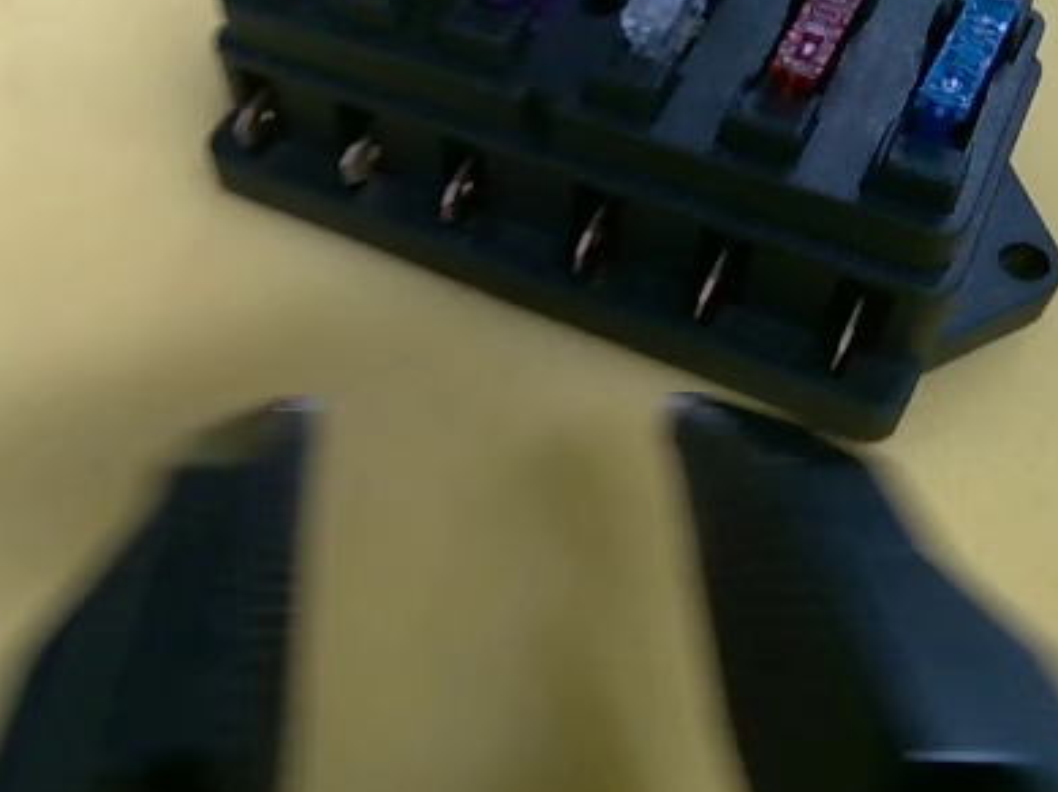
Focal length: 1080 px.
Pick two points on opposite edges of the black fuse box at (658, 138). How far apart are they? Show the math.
Real size ≈ 10.0 cm
Endpoints: (224, 19), (1053, 246)
Size in pixels = √((1053 − 224)² + (246 − 19)²) = 860 px
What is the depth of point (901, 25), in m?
0.114
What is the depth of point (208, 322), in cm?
13.5
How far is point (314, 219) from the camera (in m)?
0.139
